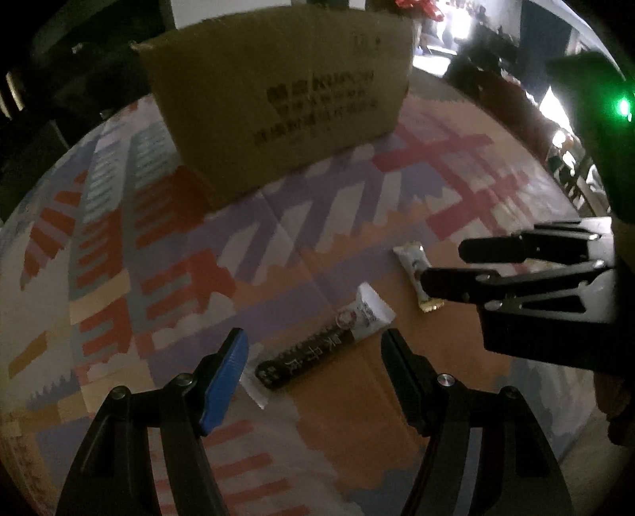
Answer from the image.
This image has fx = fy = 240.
The distance from the camera to the patterned tablecloth at (159,278) comes out to 17 centimeters.
The box at (278,99) has a depth from the camera of 14 centimeters.
From where the picture was taken, the packet at (413,266) is about 17 centimeters away.
The distance from the long dark snack bar at (318,349) to the surface at (171,223) is 17 centimeters.
The depth at the long dark snack bar at (318,349) is 14 centimeters.
The depth at the surface at (366,296) is 16 centimeters.
The distance from the camera to the surface at (480,217) is 21 centimeters.
